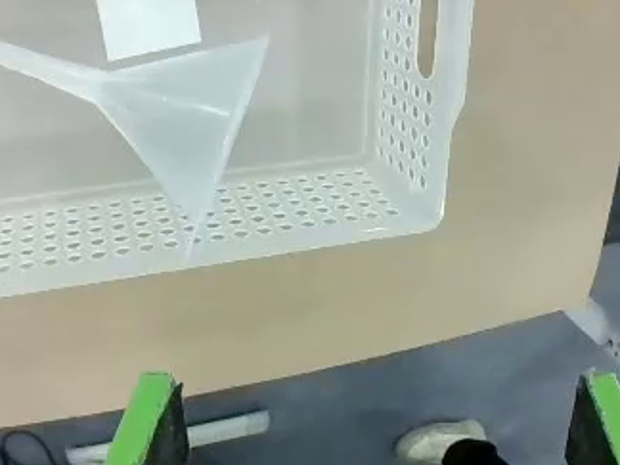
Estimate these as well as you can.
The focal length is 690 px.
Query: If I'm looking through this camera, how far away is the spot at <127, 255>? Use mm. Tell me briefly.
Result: The distance between the lens and the spot at <127, 255> is 332 mm.
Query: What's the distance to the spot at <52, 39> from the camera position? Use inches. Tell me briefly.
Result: The camera sees the spot at <52, 39> at a depth of 13 in.
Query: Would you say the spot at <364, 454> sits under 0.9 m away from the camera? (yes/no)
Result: no
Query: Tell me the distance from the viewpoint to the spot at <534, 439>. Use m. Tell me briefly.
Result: Relative to the camera, the spot at <534, 439> sits at a depth of 2.09 m.
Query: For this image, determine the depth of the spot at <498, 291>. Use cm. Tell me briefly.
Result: From the lens, the spot at <498, 291> is about 52 cm away.
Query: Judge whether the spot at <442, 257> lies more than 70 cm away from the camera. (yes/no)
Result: no
